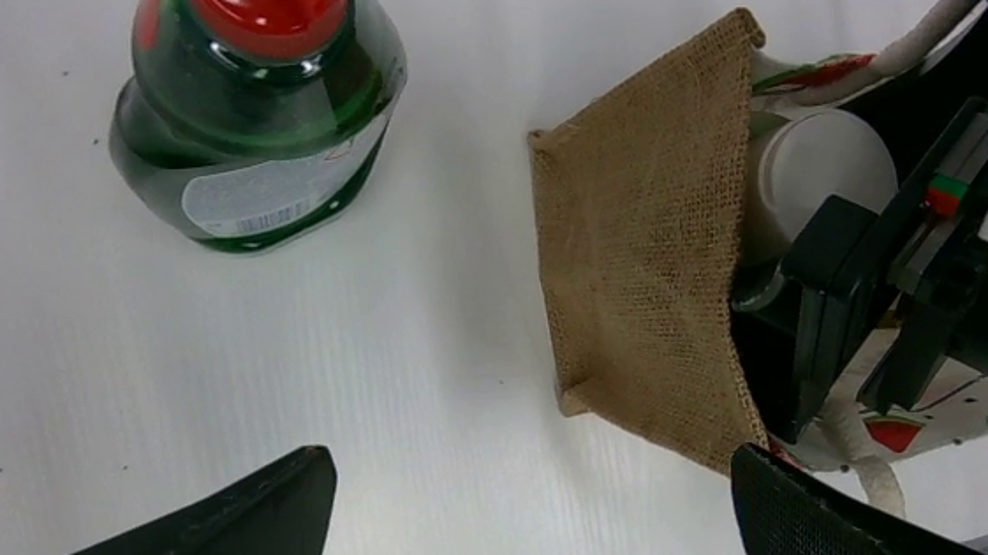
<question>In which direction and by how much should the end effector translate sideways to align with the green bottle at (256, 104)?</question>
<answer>Left by 58 millimetres</answer>
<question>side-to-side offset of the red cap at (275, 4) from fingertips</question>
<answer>Left by 43 millimetres</answer>
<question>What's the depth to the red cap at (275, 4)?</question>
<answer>116 millimetres</answer>
